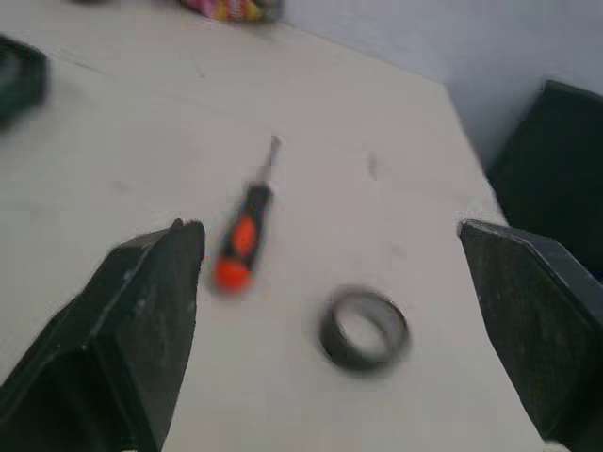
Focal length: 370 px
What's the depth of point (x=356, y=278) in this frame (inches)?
The distance between the lens and point (x=356, y=278) is 10.8 in.
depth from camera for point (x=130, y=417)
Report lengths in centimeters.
The z-distance from the camera to point (x=130, y=417) is 6.0 cm.
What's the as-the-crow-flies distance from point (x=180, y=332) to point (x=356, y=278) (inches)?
The direct distance between point (x=180, y=332) and point (x=356, y=278) works out to 8.1 in.
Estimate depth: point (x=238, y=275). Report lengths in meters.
In camera coordinates, point (x=238, y=275) has a depth of 0.219 m.
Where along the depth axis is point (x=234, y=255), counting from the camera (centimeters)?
In camera coordinates, point (x=234, y=255) has a depth of 22.4 cm.
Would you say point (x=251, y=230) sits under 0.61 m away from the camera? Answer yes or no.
Yes
